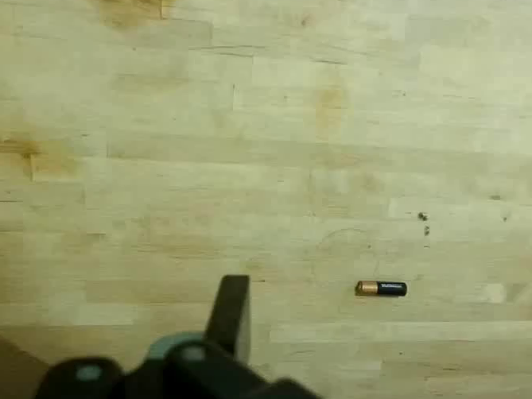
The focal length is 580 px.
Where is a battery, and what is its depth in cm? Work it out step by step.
Position in the image: (380, 288)
Opposite edges: (355, 287), (407, 290)
Size in pixels = √((407 − 355)² + (290 − 287)²) = 52 px
True size ≈ 5.6 cm
Distance = focal length × true size ÷ size in pixels = 580 × 5.6 ÷ 52 = 62.5 cm
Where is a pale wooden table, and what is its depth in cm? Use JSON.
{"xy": [259, 149], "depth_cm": 52.1}
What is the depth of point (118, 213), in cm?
51.9
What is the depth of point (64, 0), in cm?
44.8
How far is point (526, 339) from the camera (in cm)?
66.1
